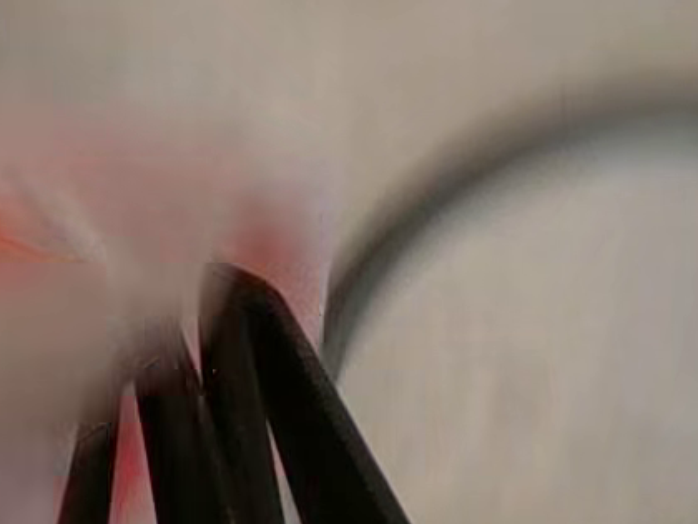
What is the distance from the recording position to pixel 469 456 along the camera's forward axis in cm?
46.0

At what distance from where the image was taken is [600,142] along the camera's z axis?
0.412m

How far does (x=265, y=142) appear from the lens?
1.232ft

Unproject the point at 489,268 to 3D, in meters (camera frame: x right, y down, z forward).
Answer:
(0.049, 0.003, 0.423)

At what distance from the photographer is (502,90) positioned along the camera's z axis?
0.394 metres

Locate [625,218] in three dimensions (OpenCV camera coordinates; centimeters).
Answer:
(9.8, -1.5, 43.0)

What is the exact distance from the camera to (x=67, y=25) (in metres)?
0.338

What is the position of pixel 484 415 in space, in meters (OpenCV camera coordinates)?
(0.051, 0.062, 0.452)

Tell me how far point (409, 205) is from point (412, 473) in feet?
0.391

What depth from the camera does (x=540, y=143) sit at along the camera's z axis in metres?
0.406

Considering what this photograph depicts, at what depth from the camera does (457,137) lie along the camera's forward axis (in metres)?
0.396

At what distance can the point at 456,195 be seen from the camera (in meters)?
0.405

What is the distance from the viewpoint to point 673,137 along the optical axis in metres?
0.420
